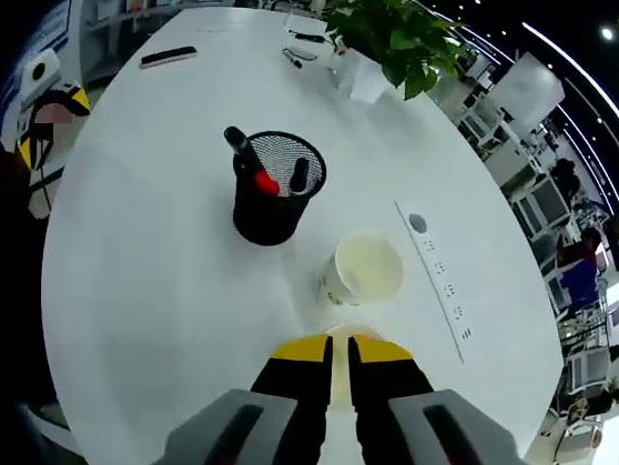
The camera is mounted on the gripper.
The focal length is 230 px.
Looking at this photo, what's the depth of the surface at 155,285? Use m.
0.196 m
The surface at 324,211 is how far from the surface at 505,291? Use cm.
33.2 cm
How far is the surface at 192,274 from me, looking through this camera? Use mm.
211 mm
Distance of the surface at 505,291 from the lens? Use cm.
28.0 cm
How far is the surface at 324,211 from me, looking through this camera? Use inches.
10.8 in
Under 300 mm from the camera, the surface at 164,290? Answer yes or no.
Yes
